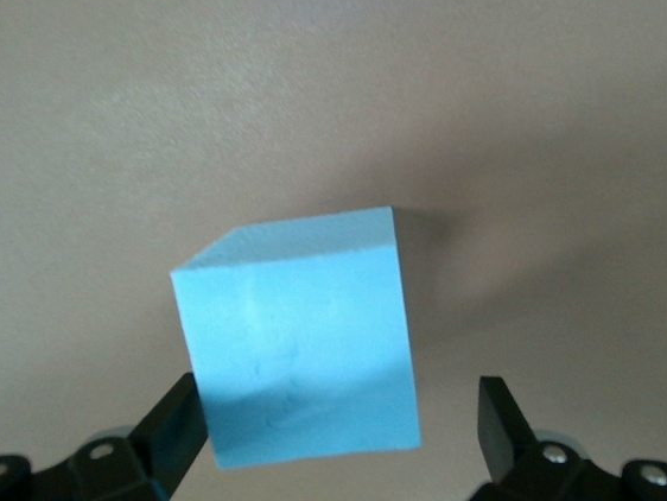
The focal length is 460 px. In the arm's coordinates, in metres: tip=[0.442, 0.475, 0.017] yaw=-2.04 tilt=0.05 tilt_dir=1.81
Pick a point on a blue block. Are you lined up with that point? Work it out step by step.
Blue block: pixel (292, 304)
Where the gripper would land: (347, 385)
Error right in the picture ≈ -0.008 m
Error up in the picture ≈ 0.045 m
Picture right, in the arm's axes = (cos(yaw), sin(yaw)) = (cos(-2.04), sin(-2.04)) = (-0.452, -0.892)
Picture up, in the arm's axes = (-sin(yaw), cos(yaw)) = (0.892, -0.452)
Move = error right × picture right + error up × picture up = -0.008 × (-0.452, -0.892) + 0.045 × (0.892, -0.452) = (0.044, -0.013) m
New position = tip + move = (0.442, 0.475) + (0.044, -0.013) = (0.486, 0.462) m
Length of the move = √(0.044² + (-0.013)²) = 0.046 m
Lined up (within 0.02 m)? 0.046 ≥ 0.02, so no
